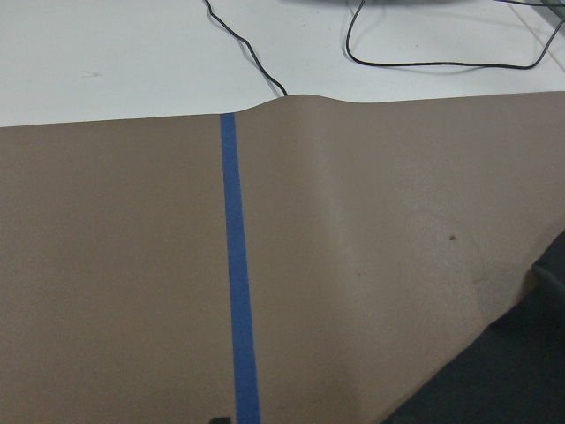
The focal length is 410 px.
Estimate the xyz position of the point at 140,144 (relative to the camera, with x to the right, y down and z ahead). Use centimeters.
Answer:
(-9.3, -4.6, 26.9)

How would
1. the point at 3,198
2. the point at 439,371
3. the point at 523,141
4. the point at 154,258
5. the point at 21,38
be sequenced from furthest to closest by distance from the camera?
the point at 21,38 → the point at 523,141 → the point at 3,198 → the point at 154,258 → the point at 439,371

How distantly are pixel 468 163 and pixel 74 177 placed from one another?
24.8cm

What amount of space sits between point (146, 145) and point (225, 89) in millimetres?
218

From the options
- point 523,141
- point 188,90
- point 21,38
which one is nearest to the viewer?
point 523,141

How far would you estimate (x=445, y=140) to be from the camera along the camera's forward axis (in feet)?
0.908

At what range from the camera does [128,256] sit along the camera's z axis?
22.2cm

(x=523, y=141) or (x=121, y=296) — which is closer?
(x=121, y=296)

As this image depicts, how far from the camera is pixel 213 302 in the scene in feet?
0.682

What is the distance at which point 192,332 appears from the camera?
199mm

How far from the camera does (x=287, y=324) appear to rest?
20.2 centimetres

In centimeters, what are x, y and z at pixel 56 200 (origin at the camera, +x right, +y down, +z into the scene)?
(-13.4, -0.8, 24.3)

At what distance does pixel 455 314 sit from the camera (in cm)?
20.7

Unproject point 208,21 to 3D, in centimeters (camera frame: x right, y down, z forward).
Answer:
(-9.7, -25.3, 53.9)

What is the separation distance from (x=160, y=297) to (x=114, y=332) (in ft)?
0.087

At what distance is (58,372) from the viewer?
18.7 cm

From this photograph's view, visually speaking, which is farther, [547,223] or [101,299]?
[547,223]

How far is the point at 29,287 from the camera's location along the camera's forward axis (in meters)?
0.211

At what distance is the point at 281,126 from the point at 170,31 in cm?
33.3

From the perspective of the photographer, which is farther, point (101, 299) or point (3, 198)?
point (3, 198)

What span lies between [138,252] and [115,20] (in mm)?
437

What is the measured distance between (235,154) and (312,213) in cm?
6.6

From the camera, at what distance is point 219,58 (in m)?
0.494
